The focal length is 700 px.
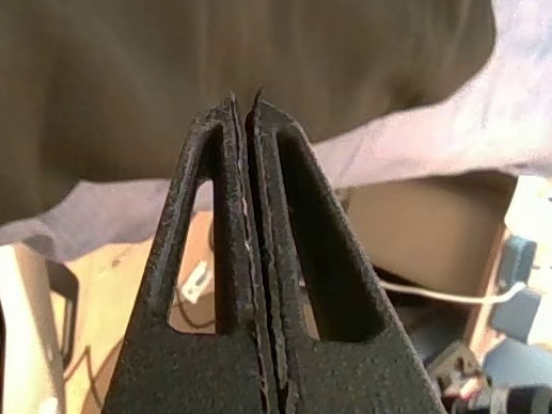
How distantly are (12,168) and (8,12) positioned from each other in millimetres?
55

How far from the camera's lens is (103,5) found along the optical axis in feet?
0.791

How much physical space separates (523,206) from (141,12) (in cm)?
131.6

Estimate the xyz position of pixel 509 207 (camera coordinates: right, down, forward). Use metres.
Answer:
(0.444, -0.005, 1.422)

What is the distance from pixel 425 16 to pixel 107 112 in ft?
0.816

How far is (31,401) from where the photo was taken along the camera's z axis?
883 millimetres

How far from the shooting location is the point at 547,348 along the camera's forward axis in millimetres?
1706

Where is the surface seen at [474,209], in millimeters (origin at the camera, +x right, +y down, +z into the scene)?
(386, -1, 1451)

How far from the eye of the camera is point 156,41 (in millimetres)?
269

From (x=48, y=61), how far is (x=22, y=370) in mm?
728

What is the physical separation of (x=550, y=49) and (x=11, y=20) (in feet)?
2.947

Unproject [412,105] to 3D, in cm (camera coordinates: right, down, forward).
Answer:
(9.1, -7.1, 48.5)

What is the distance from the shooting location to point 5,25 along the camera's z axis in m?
0.206

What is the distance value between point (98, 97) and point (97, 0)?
0.035 m

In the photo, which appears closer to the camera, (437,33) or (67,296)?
(437,33)

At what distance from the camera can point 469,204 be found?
57.27 inches

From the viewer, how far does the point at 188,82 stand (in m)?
0.291

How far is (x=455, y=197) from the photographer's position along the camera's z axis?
57.76 inches

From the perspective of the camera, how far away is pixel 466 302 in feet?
4.744
